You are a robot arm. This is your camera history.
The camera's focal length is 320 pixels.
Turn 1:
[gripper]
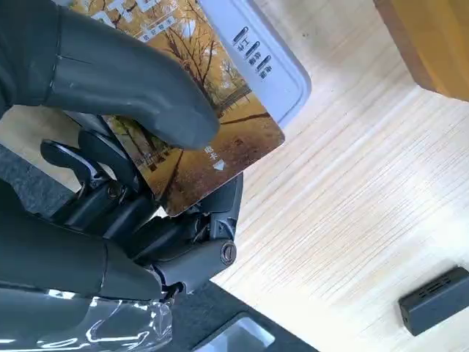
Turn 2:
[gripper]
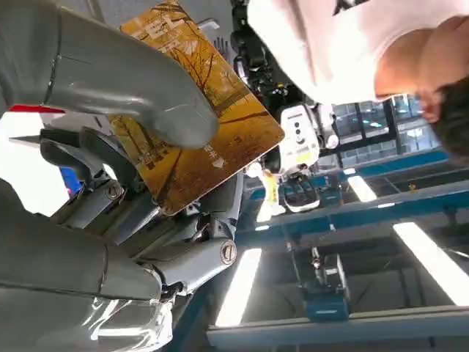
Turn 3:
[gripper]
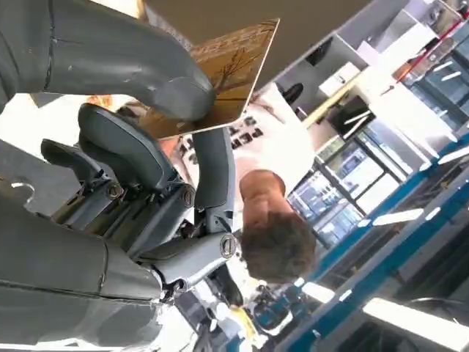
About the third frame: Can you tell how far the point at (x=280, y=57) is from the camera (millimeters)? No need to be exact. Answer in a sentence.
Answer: The camera sees the point at (x=280, y=57) at a depth of 381 mm.
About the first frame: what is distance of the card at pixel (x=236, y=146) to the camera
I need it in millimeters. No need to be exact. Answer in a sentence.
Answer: The estimated depth of the card at pixel (x=236, y=146) from the camera is 128 mm.
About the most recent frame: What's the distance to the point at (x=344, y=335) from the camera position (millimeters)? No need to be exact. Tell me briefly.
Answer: The scene depth at the point at (x=344, y=335) is 3283 mm.
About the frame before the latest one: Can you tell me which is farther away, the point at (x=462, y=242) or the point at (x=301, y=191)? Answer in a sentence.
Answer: Of the point at (x=462, y=242) and the point at (x=301, y=191), the more distant from the viewpoint is the point at (x=462, y=242).
